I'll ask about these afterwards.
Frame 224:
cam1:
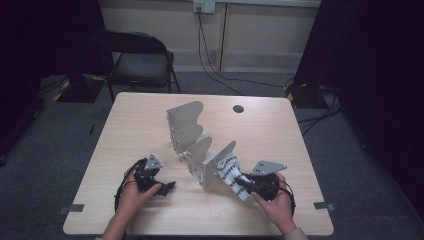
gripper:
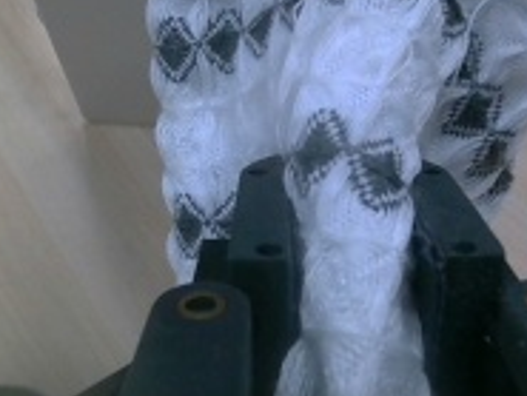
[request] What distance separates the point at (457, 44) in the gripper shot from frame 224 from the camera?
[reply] about 9.1cm
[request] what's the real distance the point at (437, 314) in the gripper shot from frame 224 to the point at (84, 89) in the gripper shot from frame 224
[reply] about 14.6cm
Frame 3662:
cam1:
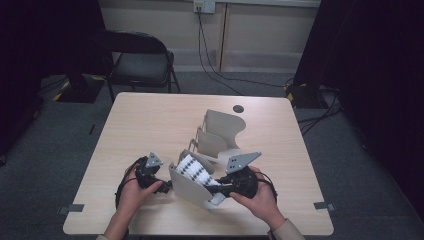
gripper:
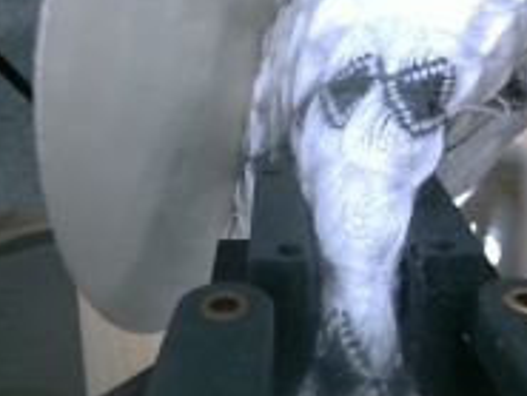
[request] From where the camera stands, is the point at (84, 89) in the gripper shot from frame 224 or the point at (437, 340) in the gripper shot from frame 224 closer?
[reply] the point at (437, 340) in the gripper shot from frame 224
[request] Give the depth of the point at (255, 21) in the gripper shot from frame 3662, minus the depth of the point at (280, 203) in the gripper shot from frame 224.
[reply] 3.7cm
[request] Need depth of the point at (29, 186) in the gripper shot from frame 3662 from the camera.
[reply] about 118.5cm
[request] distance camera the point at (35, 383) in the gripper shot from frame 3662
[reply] about 30.3cm
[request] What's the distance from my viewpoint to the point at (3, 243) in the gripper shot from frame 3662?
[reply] about 39.9cm
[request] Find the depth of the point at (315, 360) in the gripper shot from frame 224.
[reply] about 7.3cm
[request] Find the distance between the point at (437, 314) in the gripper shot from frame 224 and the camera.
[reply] about 7.6cm
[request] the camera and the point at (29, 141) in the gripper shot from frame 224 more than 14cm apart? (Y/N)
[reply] Y
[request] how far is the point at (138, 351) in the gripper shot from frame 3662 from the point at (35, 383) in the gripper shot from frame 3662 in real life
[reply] about 10.1cm
